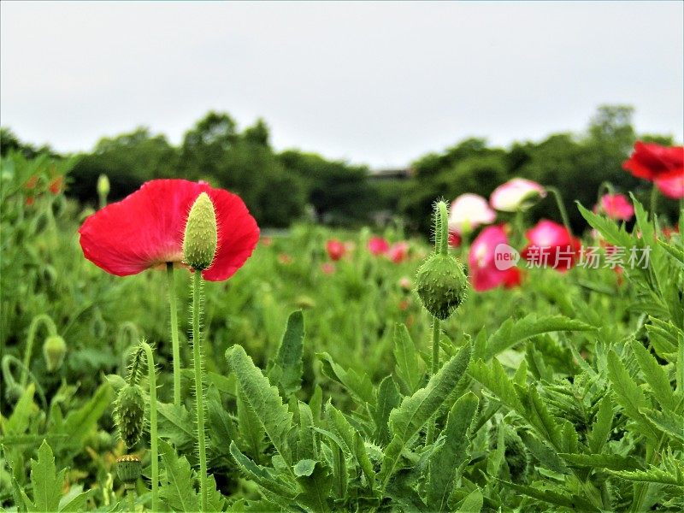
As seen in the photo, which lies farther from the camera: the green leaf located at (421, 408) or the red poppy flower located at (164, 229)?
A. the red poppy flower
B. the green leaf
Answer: A. the red poppy flower
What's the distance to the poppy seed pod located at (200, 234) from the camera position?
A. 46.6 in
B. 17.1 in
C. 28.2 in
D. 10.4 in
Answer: B. 17.1 in
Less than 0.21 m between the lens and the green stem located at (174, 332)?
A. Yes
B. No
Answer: B. No
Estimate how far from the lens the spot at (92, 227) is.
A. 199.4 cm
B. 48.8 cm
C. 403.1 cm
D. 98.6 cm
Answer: B. 48.8 cm
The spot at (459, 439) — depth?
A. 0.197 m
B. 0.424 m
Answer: B. 0.424 m
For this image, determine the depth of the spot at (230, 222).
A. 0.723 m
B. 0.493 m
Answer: B. 0.493 m
